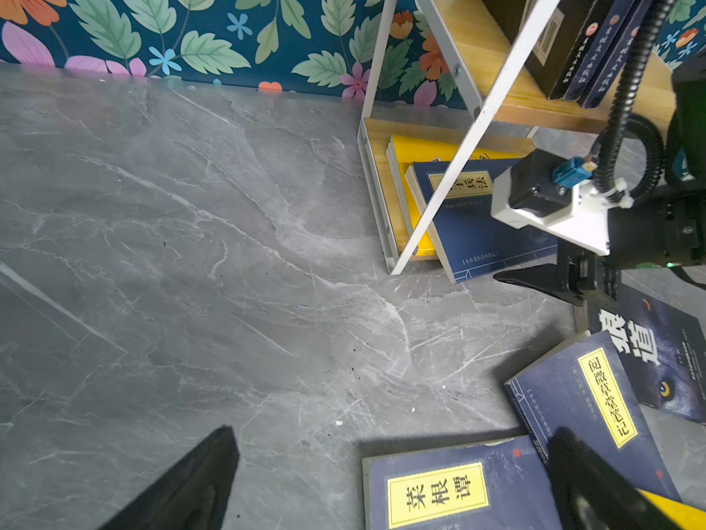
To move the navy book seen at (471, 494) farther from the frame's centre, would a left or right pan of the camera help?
left
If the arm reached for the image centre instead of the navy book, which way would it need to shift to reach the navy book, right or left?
right
